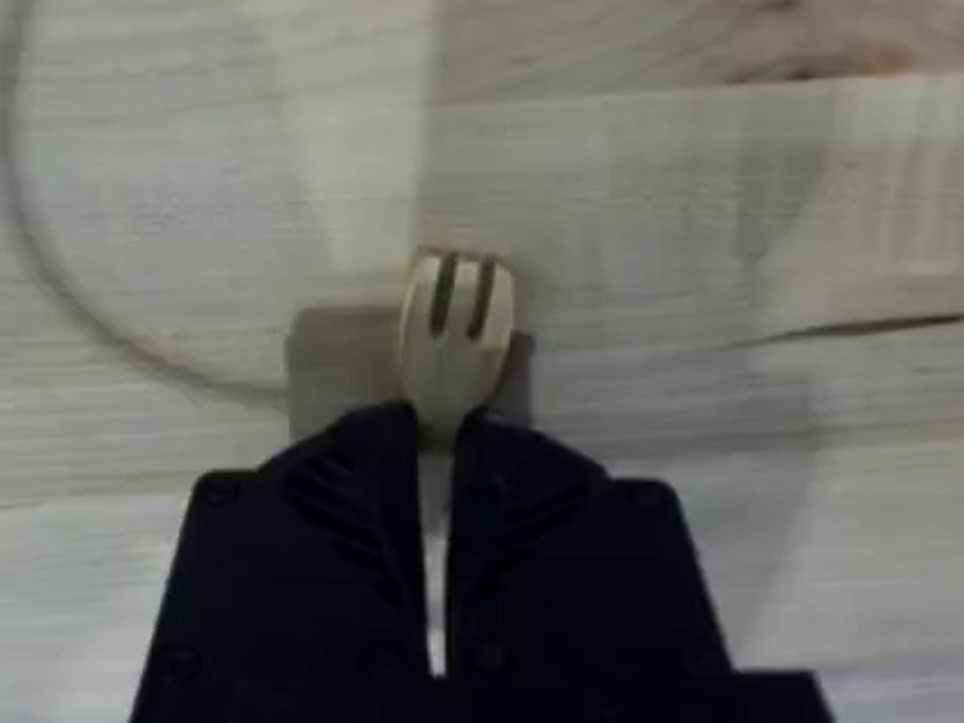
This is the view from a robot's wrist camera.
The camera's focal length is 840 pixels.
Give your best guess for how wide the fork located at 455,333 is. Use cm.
Around 2.7 cm.
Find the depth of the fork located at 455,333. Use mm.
Around 201 mm.
